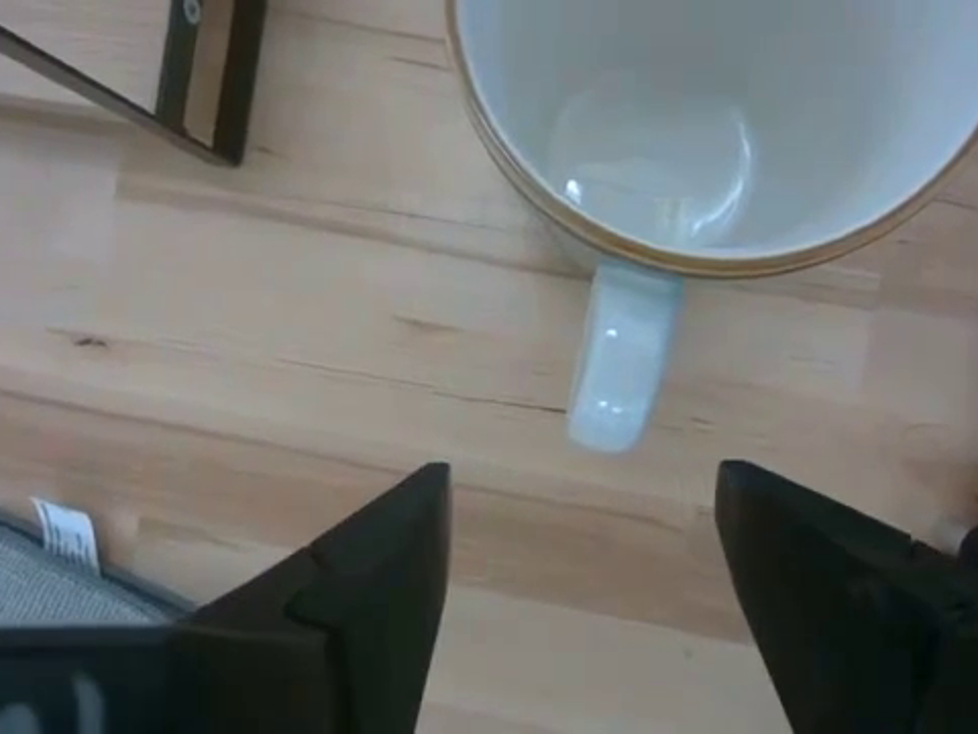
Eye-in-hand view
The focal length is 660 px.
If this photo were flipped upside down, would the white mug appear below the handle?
yes
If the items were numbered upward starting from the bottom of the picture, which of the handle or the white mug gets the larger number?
the white mug
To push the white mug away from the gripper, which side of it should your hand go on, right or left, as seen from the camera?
left
